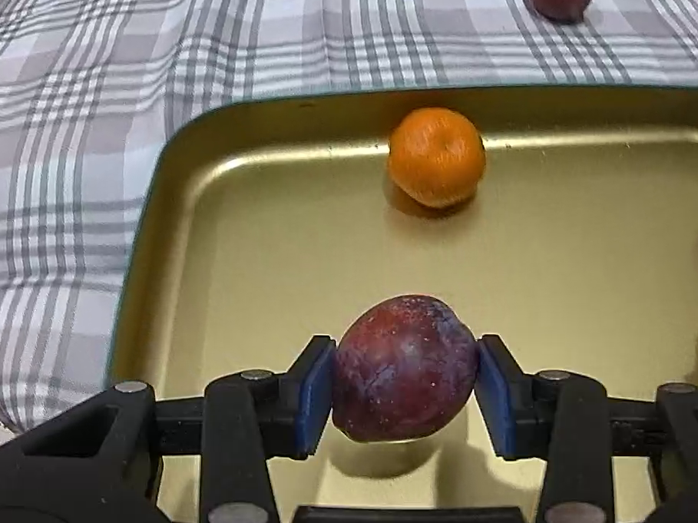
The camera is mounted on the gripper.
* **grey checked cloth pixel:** [176, 21]
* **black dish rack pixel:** No black dish rack in this image.
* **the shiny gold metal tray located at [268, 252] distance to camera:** 24 centimeters.
